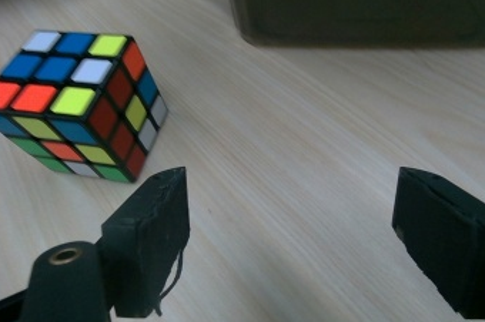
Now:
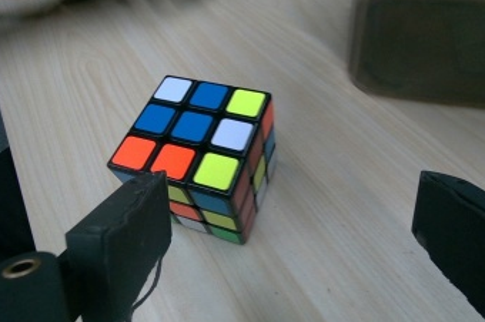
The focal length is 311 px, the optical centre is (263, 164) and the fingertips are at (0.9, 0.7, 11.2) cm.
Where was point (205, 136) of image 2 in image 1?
[65, 75]
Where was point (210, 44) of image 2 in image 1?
[109, 17]
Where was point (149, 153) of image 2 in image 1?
[11, 94]
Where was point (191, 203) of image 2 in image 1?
[61, 137]
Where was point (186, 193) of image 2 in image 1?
[49, 125]
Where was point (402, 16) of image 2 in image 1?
out of view
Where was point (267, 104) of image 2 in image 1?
[128, 45]
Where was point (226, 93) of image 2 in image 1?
[89, 39]
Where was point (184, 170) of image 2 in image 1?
[44, 104]
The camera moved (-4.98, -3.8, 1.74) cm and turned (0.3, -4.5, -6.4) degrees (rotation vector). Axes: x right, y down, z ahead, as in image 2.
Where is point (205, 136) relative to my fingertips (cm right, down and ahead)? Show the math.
In image 1: (65, 75)
Lens distortion: small
Corrected for the turn = (65, 75) rotated by (-0.3, 4.5, 6.4) degrees = (108, 61)
Parallax in x = 108 - 205 = -97 px
Pixels from centre = 108 - 263 = -155 px
Depth = (focal length * move right - pixels from centre * move ahead) / parallax = (311 * (-4.98) - (-155) * 1.74) / (-97) = (-1548.78 - (-269.7)) / (-97) = -1279.08 / (-97) = 13.2 cm
Right of the camera = (x - centre x) * depth / focal length = (205 - 263) * 13.2 / 311 = -2.5 cm
Down from the camera = (y - centre y) * depth / focal length = (136 - 164) * 13.2 / 311 = -1.2 cm
Offset = (right, down, depth) - fingertips = (-2.5, -1.2, 13.2) - (0.9, 0.7, 11.2) = (-3.4, -1.9, 2.0) cm
Between the fingers? no
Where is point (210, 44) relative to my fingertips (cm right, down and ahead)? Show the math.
In image 1: (109, 17)
Lens distortion: small
Corrected for the turn = (109, 17) rotated by (-0.3, 4.5, 6.4) degrees = (155, 9)
Parallax in x = 155 - 210 = -55 px
Pixels from centre = 155 - 263 = -108 px
Depth = (focal length * move right - pixels from centre * move ahead) / parallax = (311 * (-4.98) - (-108) * 1.74) / (-55) = (-1548.78 - (-187.92)) / (-55) = -1360.86 / (-55) = 24.7 cm
Right of the camera = (x - centre x) * depth / focal length = (210 - 263) * 24.7 / 311 = -4.2 cm
Down from the camera = (y - centre y) * depth / focal length = (44 - 164) * 24.7 / 311 = -9.5 cm
Offset = (right, down, depth) - fingertips = (-4.2, -9.5, 24.7) - (0.9, 0.7, 11.2) = (-5.1, -10.2, 13.5) cm
Between the fingers? no
